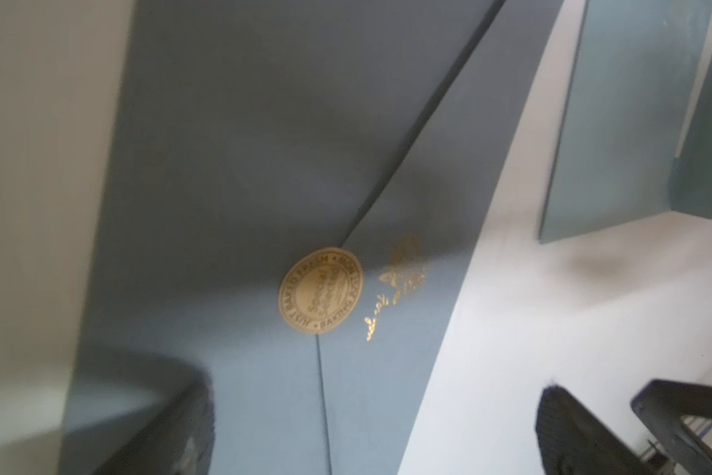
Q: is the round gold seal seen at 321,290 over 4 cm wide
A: nope
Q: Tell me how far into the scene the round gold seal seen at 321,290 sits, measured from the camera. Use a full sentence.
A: The round gold seal seen at 321,290 sits 105 mm from the camera.
